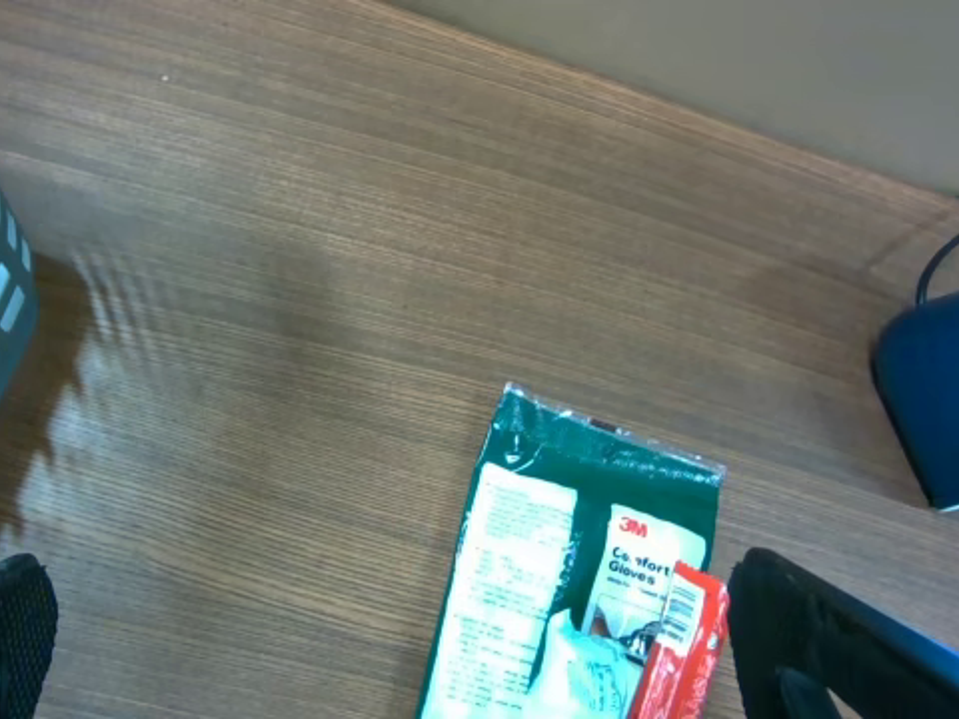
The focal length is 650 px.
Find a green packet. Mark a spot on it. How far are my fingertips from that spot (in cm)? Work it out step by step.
Where the fingertips would meet: at (386, 590), depth: about 9.5 cm
Green packet: at (594, 502), depth: about 34.4 cm
Forward = object depth - fingertip depth = 34.4 - 9.5 = 24.9 cm
Right of the fingertips: about 10.8 cm
Down from the fingertips: about 4.1 cm
Straight-line distance = sqrt(forward^2 + right^2 + down^2) = sqrt(24.9^2 + 10.8^2 + 4.1^2) = 27.4 cm
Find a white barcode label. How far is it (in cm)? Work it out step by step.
Position in the image: (682, 612)
Edge pixels: (673, 647), (690, 583)
Span in the image = sqrt((690 - 673)^2 + (647 - 583)^2) = 66 px
Actual span: about 3.3 cm
Distance = focal length * actual span / span in the image = 650 * 3.3 / 66 = 32.5 cm
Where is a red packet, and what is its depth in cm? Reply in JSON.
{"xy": [682, 656], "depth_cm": 32.8}
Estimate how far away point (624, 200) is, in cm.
41.8
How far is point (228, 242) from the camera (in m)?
0.37
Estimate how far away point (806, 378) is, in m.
0.40
